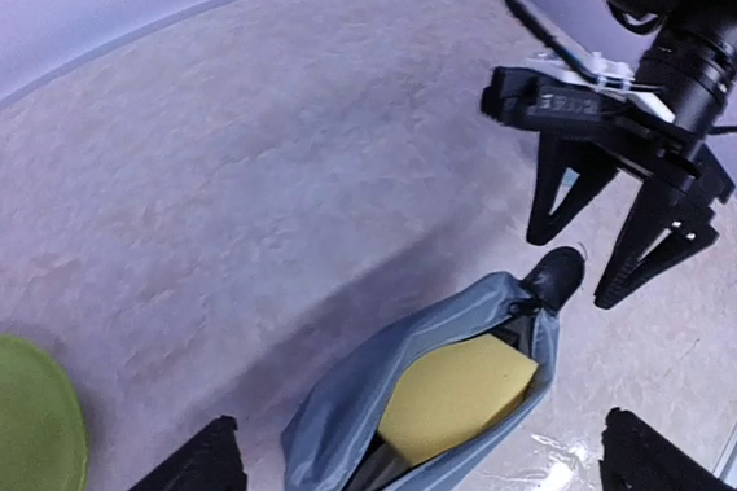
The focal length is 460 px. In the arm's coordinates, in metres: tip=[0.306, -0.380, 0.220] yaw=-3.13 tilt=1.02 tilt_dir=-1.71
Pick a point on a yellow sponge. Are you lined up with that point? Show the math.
Yellow sponge: pixel (468, 385)
Spot straight below the gripper: (362, 457)
Error right in the image: about 0.056 m
Error up in the image: about 0.038 m
Image right, in the arm's axes = (cos(yaw), sin(yaw)) = (cos(-3.13), sin(-3.13)) = (-1.000, -0.012)
Image up, in the arm's axes = (-sin(yaw), cos(yaw)) = (0.012, -1.000)
Move = error right * image right + error up * image up = 0.056 * (-1.000, -0.012) + 0.038 * (0.012, -1.000) = (-0.056, -0.039) m
New position = tip + move = (0.306, -0.380) + (-0.056, -0.039) = (0.250, -0.419) m
Length of the move = sqrt((-0.056)^2 + (-0.039)^2) = 0.068 m
Lined up (within 0.02 m)? 0.068 >= 0.02, so no
